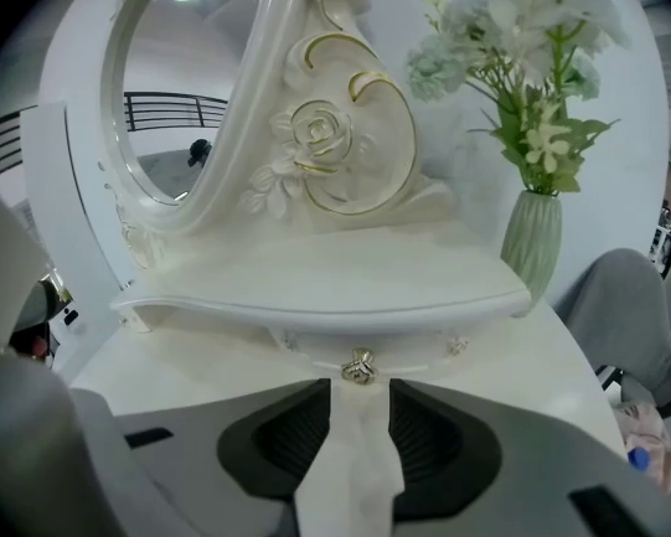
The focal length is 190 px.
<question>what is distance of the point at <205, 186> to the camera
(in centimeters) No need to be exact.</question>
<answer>21</answer>
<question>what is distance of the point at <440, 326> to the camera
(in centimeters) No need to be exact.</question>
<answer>7</answer>
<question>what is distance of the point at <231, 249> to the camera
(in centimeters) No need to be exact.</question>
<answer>26</answer>
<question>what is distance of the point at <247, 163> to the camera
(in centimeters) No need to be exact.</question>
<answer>19</answer>
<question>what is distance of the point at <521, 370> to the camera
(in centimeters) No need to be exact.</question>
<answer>10</answer>
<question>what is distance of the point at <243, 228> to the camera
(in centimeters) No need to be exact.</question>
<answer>24</answer>
